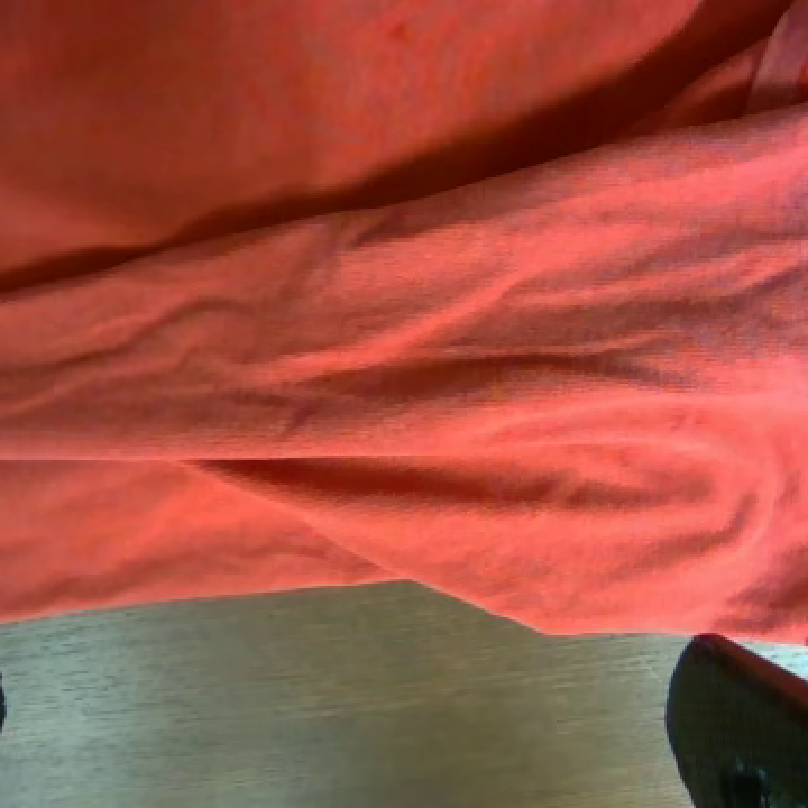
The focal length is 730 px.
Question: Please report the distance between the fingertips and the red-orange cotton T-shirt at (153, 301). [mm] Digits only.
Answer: 128

